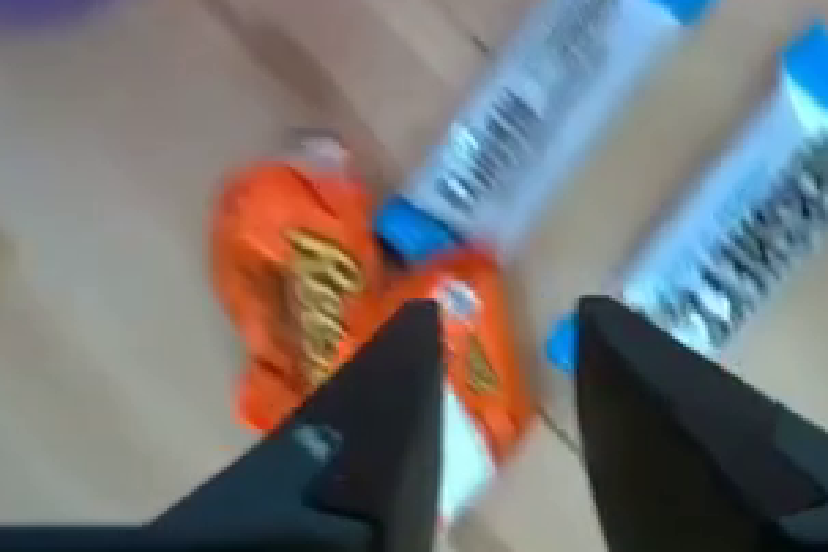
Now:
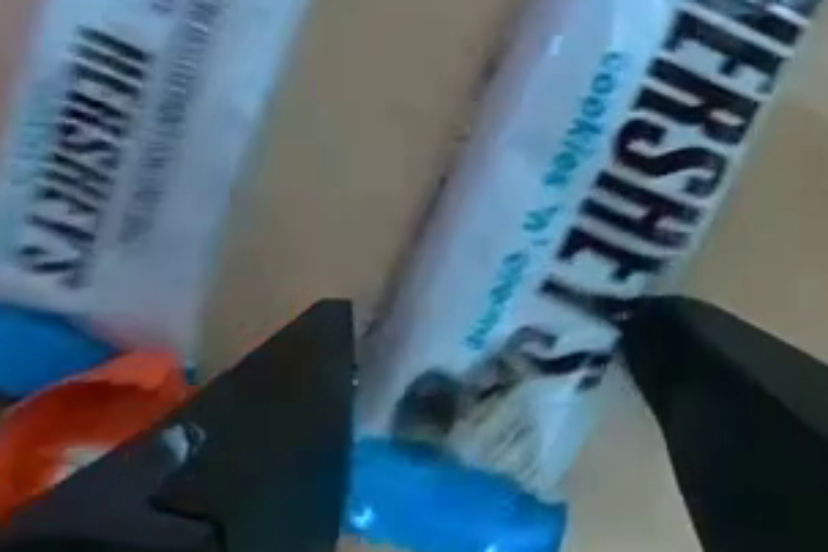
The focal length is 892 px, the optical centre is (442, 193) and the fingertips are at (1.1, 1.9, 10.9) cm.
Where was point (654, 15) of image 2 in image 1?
[789, 156]
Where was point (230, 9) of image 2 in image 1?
[579, 102]
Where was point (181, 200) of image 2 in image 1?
[528, 186]
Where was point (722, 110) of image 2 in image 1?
[815, 212]
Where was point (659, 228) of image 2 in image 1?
[771, 263]
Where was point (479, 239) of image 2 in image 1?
[679, 240]
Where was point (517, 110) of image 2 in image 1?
[710, 183]
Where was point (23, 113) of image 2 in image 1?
[463, 126]
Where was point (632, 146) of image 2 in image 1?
[764, 217]
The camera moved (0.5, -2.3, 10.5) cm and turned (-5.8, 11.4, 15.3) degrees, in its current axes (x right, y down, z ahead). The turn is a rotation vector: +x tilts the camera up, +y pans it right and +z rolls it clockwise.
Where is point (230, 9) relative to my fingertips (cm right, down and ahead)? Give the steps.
Match in image 1: (579, 102)
Lens distortion: small
Without the rotation = (579, 102) rotated by (5.8, -11.4, -15.3) degrees = (362, 2)
Shift in x = 362 - 230 = 132 px
Pixels from centre = 362 - 442 = -80 px
Depth = (focal length · move right - pixels from centre · move ahead) / shift = (892 · 0.5 - (-80) · 10.5) / 132 = (446 - (-840)) / 132 = 1286 / 132 = 9.7 cm
Right of the camera = (x - centre x) · depth / focal length = (230 - 442) · 9.7 / 892 = -2.3 cm
Down from the camera = (y - centre y) · depth / focal length = (9 - 193) · 9.7 / 892 = -2.0 cm
From the fingertips = (right, down, depth) - fingertips = (-2.3, -2.0, 9.7) - (1.1, 1.9, 10.9) = (-3.4, -3.9, -1.2) cm
Is that point where the fingertips would close? no
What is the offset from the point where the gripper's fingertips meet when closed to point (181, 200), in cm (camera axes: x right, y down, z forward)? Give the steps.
Match in image 1: (528, 186)
Lens distortion: small
Without the rotation = (528, 186) rotated by (5.8, -11.4, -15.3) degrees = (335, 97)
Shift in x = 335 - 181 = 154 px
Pixels from centre = 335 - 442 = -107 px
Depth = (focal length · move right - pixels from centre · move ahead) / shift = (892 · 0.5 - (-107) · 10.5) / 154 = (446 - (-1123.5)) / 154 = 1569.5 / 154 = 10.2 cm
Right of the camera = (x - centre x) · depth / focal length = (181 - 442) · 10.2 / 892 = -3.0 cm
Down from the camera = (y - centre y) · depth / focal length = (200 - 193) · 10.2 / 892 = 0.1 cm
From the fingertips = (right, down, depth) - fingertips = (-3.0, 0.1, 10.2) - (1.1, 1.9, 10.9) = (-4.1, -1.8, -0.7) cm
Is that point where the fingertips would close? no
